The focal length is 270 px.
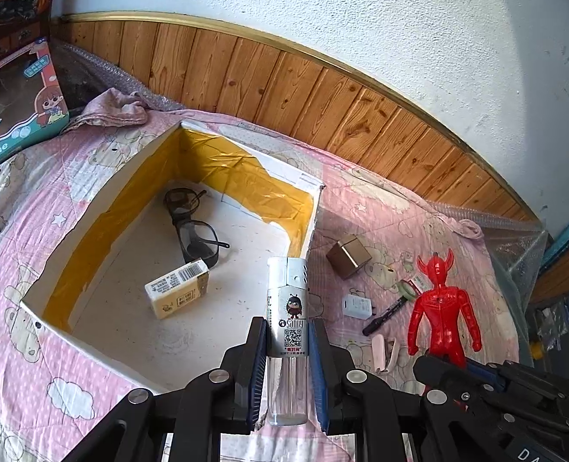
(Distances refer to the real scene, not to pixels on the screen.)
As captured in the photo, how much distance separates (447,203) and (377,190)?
25.9 centimetres

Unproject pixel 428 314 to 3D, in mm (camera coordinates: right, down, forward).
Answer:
(85, 47, 135)

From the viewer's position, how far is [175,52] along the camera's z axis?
0.447 m

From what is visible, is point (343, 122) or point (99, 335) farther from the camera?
point (343, 122)

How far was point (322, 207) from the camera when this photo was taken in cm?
51.6

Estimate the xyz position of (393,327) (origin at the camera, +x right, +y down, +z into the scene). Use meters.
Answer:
(0.189, 0.162, 0.407)

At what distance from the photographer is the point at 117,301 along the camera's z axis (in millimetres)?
275

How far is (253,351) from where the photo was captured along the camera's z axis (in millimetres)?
90

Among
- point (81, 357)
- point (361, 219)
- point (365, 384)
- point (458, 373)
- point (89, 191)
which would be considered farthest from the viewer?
point (361, 219)

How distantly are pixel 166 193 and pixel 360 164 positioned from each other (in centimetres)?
47.5

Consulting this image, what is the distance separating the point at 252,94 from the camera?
0.532 m

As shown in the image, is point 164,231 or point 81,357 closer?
point 81,357

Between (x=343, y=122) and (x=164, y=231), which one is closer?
(x=164, y=231)

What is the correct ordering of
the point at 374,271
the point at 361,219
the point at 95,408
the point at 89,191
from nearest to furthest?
1. the point at 95,408
2. the point at 89,191
3. the point at 374,271
4. the point at 361,219

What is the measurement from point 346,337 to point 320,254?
0.476 feet

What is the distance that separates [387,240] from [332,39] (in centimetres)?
43.9

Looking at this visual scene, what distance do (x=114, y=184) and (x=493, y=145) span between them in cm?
81.5

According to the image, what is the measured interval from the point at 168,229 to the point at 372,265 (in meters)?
0.358

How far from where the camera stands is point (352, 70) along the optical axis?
0.466 meters

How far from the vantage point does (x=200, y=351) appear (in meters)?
0.282

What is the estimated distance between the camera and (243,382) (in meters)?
0.073

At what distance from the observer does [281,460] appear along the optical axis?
226mm

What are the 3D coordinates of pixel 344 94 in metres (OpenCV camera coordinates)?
(0.127, -0.298, 0.513)
